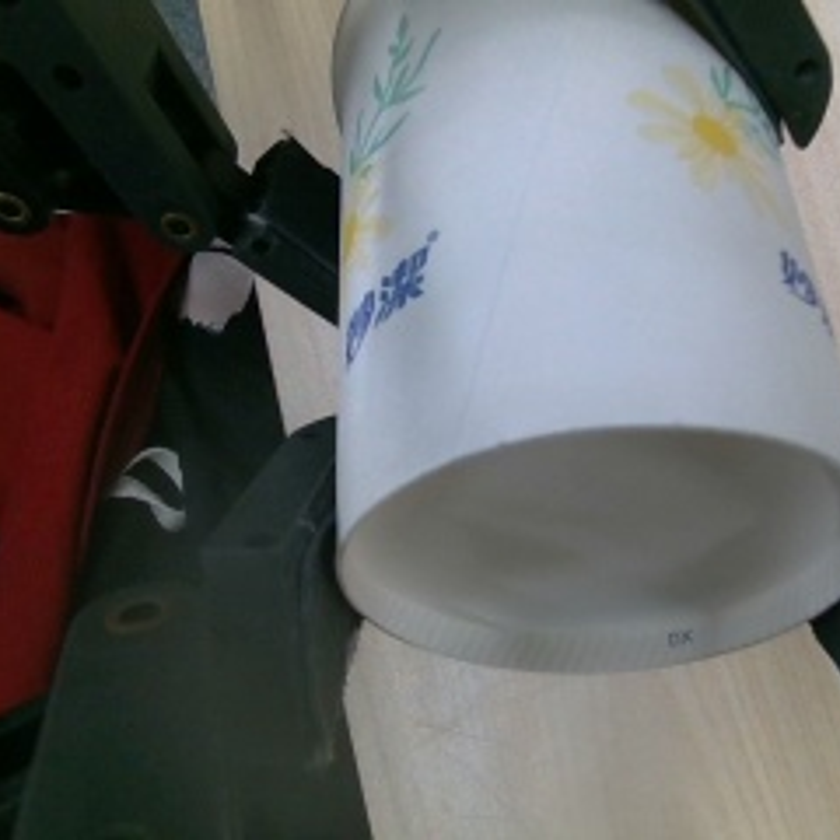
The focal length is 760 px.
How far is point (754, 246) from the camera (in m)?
0.06
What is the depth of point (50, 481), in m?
0.24
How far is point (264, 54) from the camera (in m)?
0.21
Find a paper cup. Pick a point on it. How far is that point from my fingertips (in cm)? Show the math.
Where the fingertips would meet: pixel (569, 463), depth ≈ 11.2 cm
Paper cup: pixel (610, 505), depth ≈ 6.2 cm
Forward = object depth - fingertip depth = 6.2 - 11.2 = -5.0 cm
Right of the fingertips ≈ -0.1 cm
Down from the fingertips ≈ 0.1 cm
Straight-line distance = √(forward² + right² + down²) = √((-5.0)² + (-0.1)² + 0.1²) = 5.0 cm
